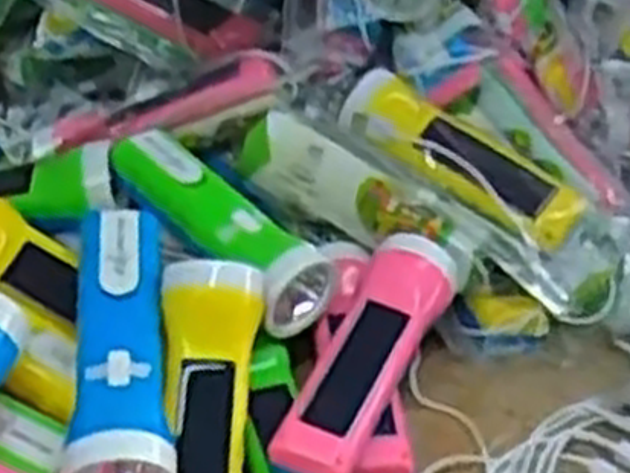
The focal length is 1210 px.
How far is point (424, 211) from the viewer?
729 mm

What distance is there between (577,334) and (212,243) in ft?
0.77

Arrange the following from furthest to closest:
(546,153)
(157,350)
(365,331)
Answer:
(546,153), (365,331), (157,350)

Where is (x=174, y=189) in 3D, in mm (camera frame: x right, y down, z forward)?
(-84, -28, 731)

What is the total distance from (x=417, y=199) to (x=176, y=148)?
5.96 inches

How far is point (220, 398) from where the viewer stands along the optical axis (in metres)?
0.64

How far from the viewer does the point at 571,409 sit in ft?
2.37

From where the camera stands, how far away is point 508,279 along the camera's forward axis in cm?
71.9

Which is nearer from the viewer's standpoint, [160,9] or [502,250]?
[502,250]

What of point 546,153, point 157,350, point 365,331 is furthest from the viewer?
point 546,153

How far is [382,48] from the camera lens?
83.5cm

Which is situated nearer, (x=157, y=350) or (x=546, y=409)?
(x=157, y=350)

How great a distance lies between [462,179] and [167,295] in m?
0.21

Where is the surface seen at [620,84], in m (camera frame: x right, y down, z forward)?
(0.200, -0.100, 0.781)

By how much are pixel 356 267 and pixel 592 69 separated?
197 mm

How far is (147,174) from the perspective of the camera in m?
0.74

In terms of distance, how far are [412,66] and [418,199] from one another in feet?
0.31

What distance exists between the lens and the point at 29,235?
2.323 ft

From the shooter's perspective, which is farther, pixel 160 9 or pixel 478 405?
pixel 160 9

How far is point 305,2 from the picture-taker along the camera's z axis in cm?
85.2

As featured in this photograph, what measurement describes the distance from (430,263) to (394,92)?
131 millimetres

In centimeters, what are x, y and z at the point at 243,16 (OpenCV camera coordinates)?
(-5.0, -15.4, 84.6)

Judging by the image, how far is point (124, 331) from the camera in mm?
623
